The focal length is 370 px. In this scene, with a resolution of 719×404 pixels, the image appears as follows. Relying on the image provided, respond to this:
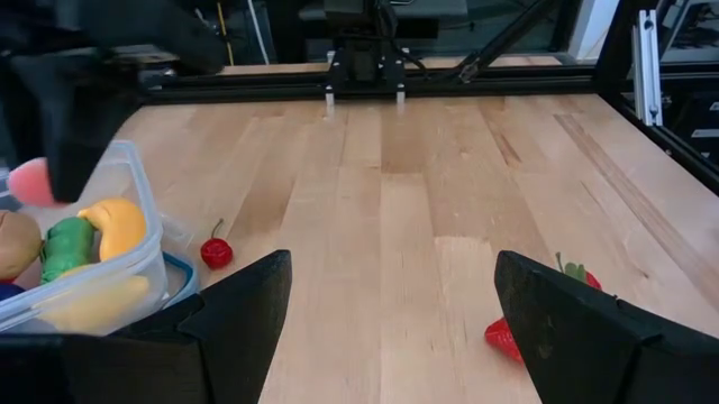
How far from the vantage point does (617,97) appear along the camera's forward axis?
0.528 metres

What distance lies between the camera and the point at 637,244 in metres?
0.307

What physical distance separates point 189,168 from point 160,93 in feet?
0.775

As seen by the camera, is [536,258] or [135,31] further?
[536,258]

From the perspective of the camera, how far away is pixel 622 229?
32.1 centimetres

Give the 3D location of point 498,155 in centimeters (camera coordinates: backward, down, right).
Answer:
(-42.3, -5.9, 15.8)

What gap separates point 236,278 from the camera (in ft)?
0.277

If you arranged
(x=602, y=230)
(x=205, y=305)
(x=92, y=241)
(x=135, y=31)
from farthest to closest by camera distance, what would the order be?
(x=602, y=230) > (x=92, y=241) > (x=135, y=31) > (x=205, y=305)

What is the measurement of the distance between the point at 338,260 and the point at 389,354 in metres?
0.092

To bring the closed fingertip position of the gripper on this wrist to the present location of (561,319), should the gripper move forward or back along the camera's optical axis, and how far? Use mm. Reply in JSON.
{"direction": "back", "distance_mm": 33}

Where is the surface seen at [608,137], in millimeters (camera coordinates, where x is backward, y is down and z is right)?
(-446, -84, 303)

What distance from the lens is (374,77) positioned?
542 mm

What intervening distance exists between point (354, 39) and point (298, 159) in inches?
8.37

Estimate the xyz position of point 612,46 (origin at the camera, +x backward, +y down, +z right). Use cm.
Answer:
(-50.7, -22.4, 35.2)

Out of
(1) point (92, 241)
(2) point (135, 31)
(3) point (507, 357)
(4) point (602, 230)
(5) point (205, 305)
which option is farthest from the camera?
(4) point (602, 230)

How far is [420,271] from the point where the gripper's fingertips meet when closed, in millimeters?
190

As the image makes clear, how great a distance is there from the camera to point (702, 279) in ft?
0.903

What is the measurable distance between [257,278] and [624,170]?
1.438ft

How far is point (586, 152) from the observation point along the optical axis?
16.62 inches

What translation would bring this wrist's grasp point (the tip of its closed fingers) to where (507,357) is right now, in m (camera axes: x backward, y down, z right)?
(-0.125, 0.079, 0.083)

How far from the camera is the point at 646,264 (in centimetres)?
28.9

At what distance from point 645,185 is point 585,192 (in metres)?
0.065

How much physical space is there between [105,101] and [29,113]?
40mm

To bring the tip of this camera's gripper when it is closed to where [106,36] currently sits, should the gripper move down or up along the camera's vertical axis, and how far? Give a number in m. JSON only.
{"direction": "up", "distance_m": 0.100}

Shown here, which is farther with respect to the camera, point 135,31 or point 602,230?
point 602,230

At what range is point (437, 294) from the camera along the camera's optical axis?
0.275 meters

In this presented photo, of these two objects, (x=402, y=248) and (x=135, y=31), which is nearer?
(x=135, y=31)
